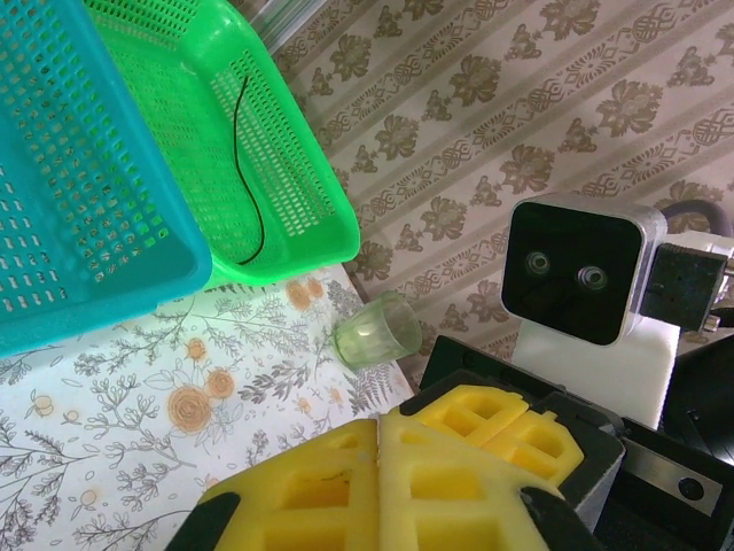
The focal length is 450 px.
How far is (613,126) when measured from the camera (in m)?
0.55

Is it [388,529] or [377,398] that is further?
[377,398]

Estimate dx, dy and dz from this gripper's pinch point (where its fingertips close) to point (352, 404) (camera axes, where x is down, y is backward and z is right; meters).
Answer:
(0.123, -0.456, -0.024)

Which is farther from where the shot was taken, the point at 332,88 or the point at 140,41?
the point at 332,88

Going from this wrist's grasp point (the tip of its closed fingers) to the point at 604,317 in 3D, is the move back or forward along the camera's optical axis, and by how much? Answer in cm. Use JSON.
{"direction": "forward", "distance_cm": 4.4}

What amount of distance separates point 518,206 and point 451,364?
6.3 centimetres

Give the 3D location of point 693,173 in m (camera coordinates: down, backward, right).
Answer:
(-0.122, -0.529, 0.386)

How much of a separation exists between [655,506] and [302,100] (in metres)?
0.71

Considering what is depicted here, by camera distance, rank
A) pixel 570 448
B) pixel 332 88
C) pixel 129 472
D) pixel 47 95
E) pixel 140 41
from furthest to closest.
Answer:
pixel 332 88
pixel 140 41
pixel 47 95
pixel 129 472
pixel 570 448

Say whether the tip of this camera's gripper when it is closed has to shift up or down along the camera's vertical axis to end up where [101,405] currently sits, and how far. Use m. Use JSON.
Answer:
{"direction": "down", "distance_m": 0.059}

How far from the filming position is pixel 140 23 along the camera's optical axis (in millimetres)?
509

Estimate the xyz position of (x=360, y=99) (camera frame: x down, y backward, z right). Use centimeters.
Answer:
(-26.9, -67.9, -1.6)

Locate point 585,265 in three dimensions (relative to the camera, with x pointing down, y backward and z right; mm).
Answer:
(-3, -138, 67)

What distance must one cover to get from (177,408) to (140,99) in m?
0.34

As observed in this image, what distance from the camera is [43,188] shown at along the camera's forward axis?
34.7 cm

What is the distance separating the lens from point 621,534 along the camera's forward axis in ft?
0.45

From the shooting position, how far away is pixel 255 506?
0.06 metres

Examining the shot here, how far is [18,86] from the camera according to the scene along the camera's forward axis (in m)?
0.35

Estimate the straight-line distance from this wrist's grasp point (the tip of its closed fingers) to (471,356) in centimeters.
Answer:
8.3

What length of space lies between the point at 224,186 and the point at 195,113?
0.352 feet

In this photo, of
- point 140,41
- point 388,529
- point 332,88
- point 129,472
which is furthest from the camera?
point 332,88

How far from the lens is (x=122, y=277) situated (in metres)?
0.34

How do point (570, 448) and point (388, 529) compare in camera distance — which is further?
point (570, 448)

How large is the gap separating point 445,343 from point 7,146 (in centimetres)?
38.0

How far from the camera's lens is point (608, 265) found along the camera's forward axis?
0.438 ft

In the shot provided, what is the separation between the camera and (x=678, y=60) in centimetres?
51.3

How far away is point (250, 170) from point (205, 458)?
0.36 m
